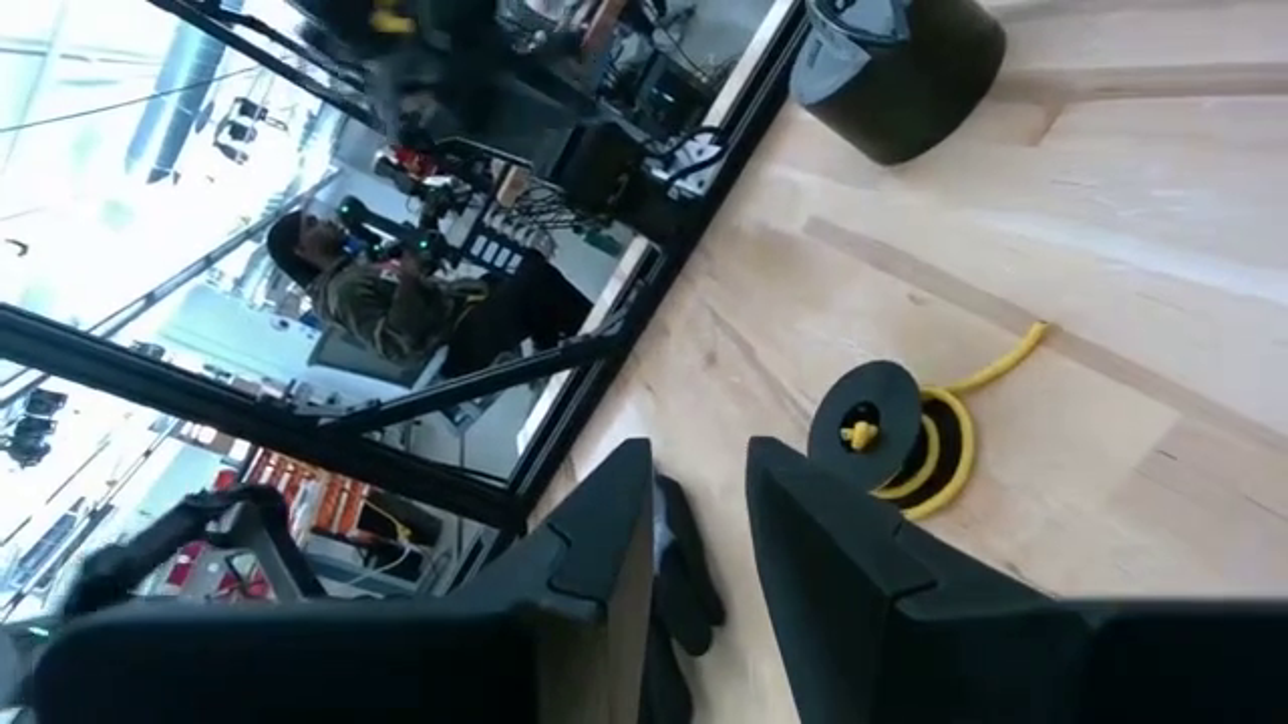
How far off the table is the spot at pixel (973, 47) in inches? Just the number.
0.9
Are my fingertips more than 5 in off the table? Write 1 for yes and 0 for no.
1
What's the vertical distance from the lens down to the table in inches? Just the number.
9.7
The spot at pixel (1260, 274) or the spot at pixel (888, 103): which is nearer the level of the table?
spot at pixel (1260, 274)
